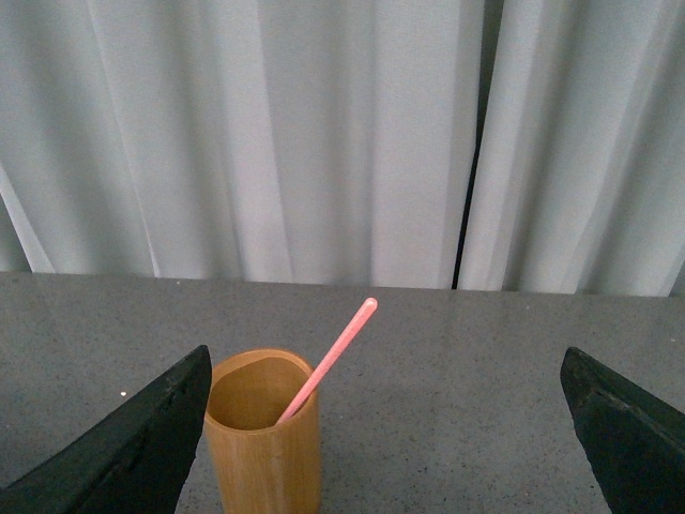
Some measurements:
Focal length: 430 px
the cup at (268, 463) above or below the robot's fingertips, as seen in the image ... below
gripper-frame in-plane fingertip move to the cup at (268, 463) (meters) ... 0.057 left, then 0.178 down
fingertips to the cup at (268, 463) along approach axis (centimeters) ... 9.5
